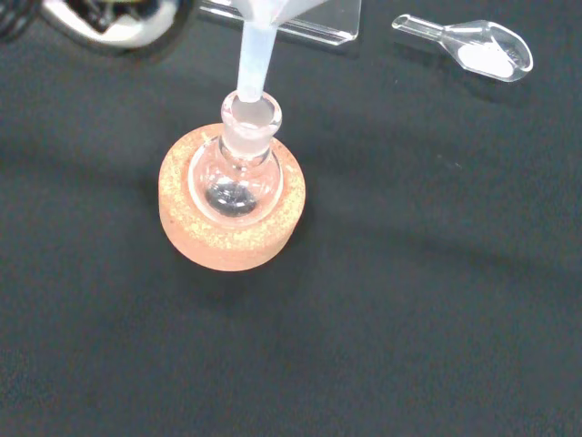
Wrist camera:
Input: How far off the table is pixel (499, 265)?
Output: 0 millimetres
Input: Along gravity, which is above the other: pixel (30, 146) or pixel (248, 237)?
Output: pixel (248, 237)
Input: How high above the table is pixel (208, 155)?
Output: 45 millimetres
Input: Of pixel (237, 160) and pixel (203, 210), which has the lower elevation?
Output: pixel (203, 210)
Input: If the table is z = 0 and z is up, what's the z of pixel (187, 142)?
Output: 31 millimetres
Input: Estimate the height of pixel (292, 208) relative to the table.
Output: 30 millimetres
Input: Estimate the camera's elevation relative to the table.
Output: 291 millimetres
